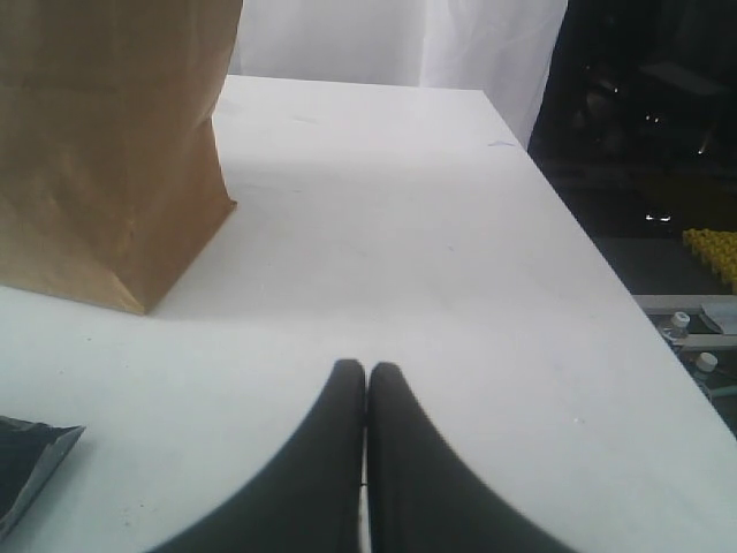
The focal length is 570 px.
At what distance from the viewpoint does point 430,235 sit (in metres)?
0.45

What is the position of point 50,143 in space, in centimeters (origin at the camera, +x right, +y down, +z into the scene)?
(-15.5, -5.4, 28.0)

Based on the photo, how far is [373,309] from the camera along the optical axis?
37.0 cm

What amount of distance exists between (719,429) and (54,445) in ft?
1.10

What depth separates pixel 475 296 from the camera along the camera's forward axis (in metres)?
0.39

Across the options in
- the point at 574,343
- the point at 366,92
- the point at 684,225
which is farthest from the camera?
the point at 684,225

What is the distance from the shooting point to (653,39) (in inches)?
98.60

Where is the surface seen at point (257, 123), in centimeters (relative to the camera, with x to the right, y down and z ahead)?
(-11.5, -13.7, 59.6)

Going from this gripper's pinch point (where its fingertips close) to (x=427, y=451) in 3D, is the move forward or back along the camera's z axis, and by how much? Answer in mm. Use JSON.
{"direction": "back", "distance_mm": 37}

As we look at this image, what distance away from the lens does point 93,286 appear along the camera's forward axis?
0.33m

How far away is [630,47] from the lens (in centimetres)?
252.0

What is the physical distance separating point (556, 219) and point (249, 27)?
48.9 cm

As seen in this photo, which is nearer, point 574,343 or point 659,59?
point 574,343

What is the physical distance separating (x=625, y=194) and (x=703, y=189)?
331 mm

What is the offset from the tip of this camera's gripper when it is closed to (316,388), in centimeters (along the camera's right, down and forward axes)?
(-2.7, 4.1, 19.1)

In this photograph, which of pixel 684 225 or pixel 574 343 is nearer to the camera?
pixel 574 343

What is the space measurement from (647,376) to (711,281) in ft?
4.91

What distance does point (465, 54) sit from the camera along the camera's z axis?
0.78m

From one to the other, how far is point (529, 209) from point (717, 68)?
2804 millimetres

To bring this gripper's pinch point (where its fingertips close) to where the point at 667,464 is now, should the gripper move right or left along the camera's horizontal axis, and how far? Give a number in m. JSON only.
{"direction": "right", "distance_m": 0.153}

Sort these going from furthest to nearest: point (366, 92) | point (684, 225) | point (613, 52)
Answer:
point (613, 52), point (684, 225), point (366, 92)

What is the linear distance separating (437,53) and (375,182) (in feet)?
1.18

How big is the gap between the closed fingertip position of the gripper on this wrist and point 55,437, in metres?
0.19

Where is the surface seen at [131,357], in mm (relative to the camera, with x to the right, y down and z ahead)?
(-131, 57, 317)

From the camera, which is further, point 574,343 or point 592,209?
point 592,209

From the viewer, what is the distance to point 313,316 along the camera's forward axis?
35.9 centimetres

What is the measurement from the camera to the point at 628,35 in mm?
2481
